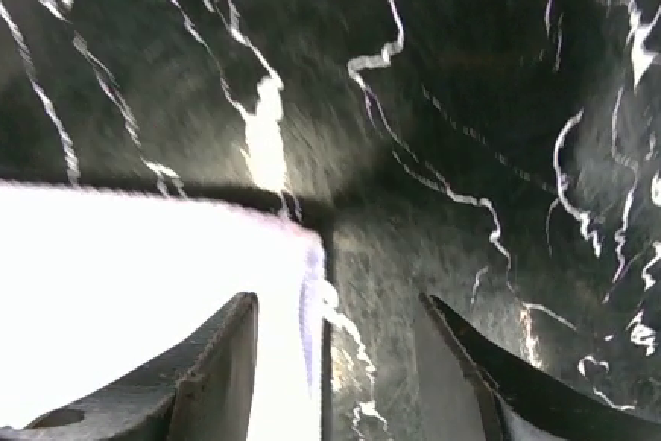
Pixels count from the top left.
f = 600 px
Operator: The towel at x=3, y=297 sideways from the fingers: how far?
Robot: left: 122mm
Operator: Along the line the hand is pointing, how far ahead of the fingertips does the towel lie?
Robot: about 40mm
